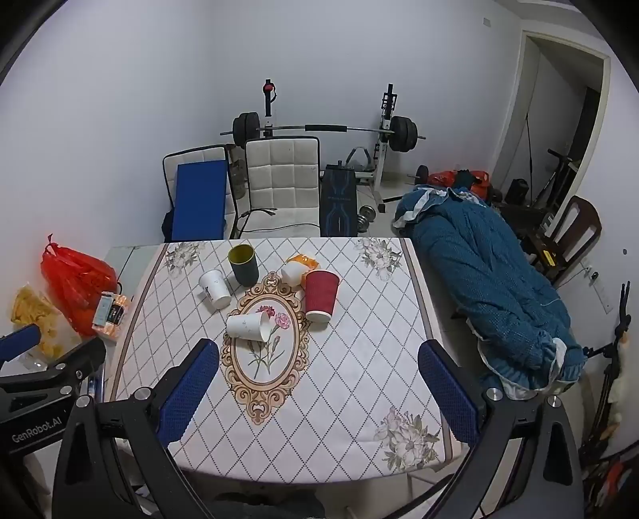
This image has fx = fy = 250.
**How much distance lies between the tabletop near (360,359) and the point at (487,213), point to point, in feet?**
5.3 ft

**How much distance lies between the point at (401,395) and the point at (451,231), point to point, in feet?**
4.2 ft

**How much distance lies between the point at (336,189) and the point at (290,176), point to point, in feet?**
2.5 ft

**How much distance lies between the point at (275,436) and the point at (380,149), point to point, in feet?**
7.1 ft

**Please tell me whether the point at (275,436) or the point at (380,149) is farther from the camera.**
The point at (380,149)

